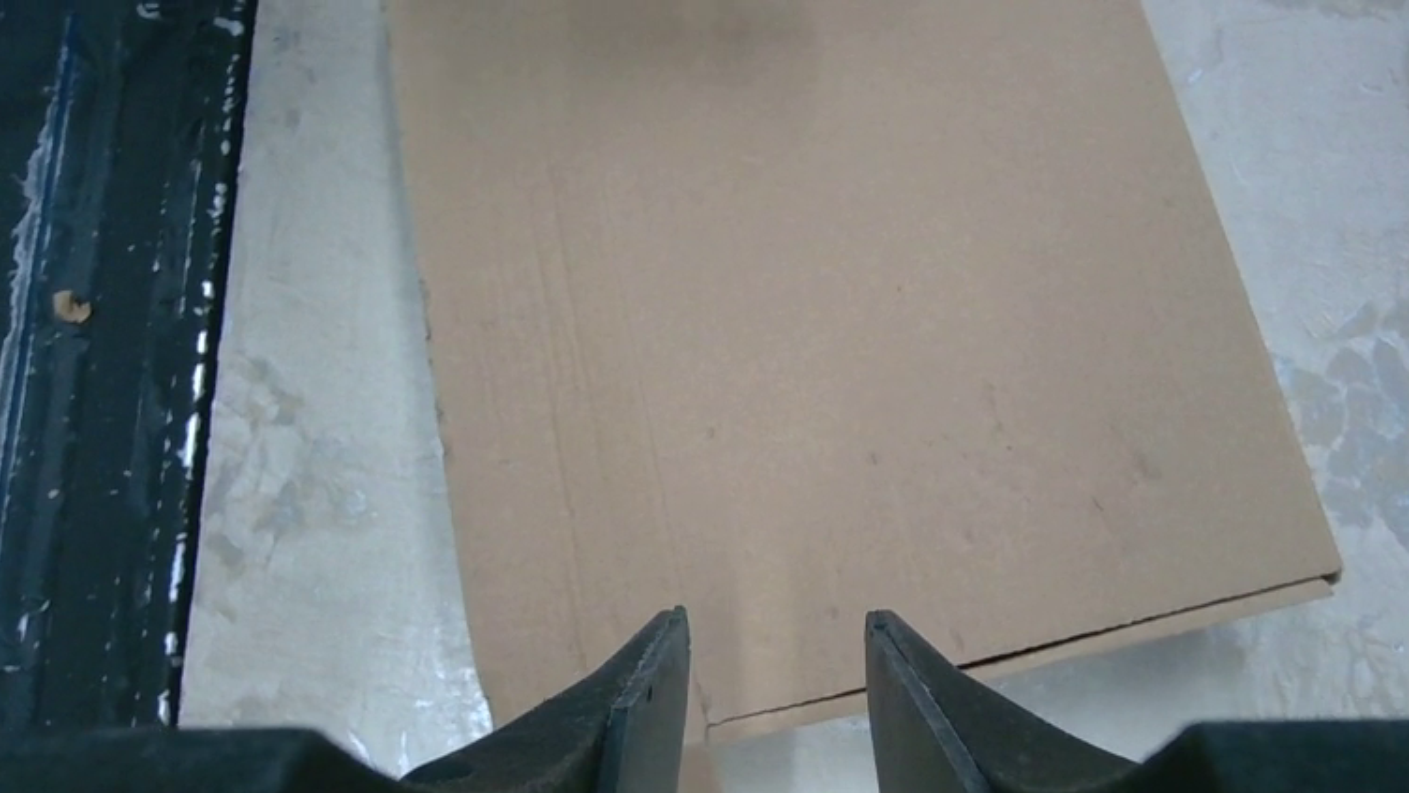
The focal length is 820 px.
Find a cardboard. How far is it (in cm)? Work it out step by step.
Pixel: (853, 366)
Edges: (437, 386), (1237, 274)
Apparent size = sqrt((1237 - 437)^2 + (386 - 274)^2) = 808 px
Physical size: about 23.8 cm
Depth = focal length * physical size / apparent size = 820 * 23.8 / 808 = 24.2 cm
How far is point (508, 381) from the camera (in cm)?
23.1
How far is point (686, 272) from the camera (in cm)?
23.7
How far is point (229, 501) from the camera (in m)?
0.282
